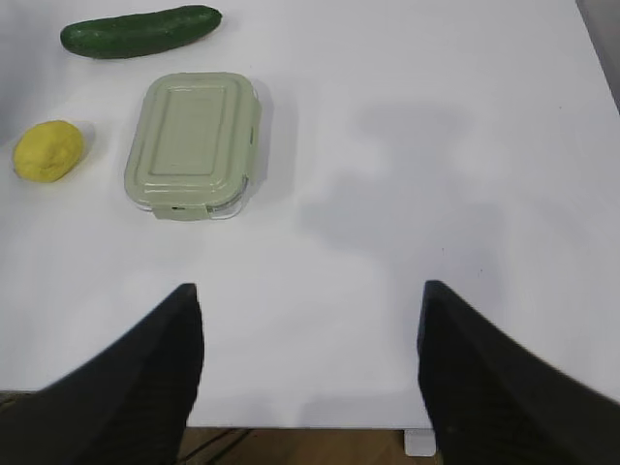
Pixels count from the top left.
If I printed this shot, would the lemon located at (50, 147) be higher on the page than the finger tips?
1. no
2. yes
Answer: 2
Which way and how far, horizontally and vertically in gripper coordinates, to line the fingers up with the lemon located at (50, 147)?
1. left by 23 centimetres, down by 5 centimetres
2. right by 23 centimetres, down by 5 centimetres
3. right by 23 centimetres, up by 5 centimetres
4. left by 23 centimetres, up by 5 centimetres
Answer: 1
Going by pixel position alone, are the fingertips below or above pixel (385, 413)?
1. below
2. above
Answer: 2
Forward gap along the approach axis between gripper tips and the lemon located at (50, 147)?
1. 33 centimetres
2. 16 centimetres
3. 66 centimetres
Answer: 1
